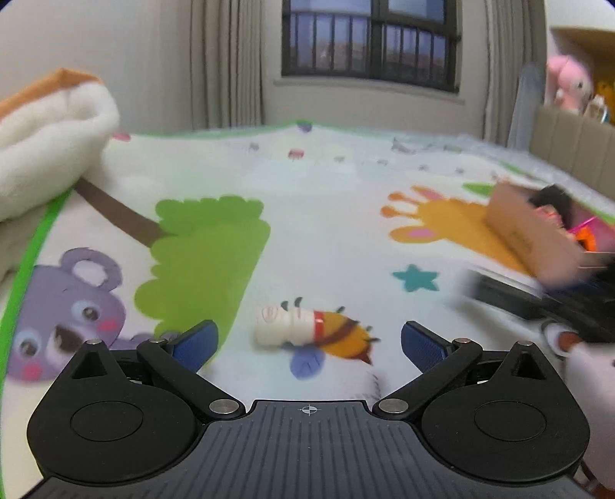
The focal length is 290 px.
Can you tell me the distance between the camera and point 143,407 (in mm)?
53

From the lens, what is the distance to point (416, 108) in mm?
1855

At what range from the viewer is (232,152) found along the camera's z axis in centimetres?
55.6

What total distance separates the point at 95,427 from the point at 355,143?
0.808 metres

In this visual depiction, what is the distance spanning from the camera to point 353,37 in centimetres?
162.9

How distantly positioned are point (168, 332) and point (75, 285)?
81 millimetres

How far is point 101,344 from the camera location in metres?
0.077

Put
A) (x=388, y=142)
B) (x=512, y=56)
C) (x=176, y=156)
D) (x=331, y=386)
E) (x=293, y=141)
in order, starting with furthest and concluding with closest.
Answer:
1. (x=512, y=56)
2. (x=388, y=142)
3. (x=293, y=141)
4. (x=176, y=156)
5. (x=331, y=386)

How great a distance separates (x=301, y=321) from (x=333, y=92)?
2.000 meters

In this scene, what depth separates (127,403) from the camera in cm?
5.3

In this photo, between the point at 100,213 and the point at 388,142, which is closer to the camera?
the point at 100,213

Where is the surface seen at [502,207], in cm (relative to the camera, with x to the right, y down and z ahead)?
(26.4, -6.2, 32.6)

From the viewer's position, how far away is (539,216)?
250 millimetres

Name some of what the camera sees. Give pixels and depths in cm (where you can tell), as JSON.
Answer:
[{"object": "cardboard box", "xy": [534, 234], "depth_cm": 26.0}, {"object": "pink plush", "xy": [568, 82]}, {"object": "padded beige rail", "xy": [577, 153]}, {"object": "printed play mat", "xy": [327, 214], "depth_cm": 36.5}, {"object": "small white bottle", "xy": [282, 326], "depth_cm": 17.8}]

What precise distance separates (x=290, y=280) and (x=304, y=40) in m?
2.059

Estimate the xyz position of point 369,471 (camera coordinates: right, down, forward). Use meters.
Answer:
(0.011, 0.040, 0.041)

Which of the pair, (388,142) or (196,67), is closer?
(388,142)

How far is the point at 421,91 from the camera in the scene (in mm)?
1788
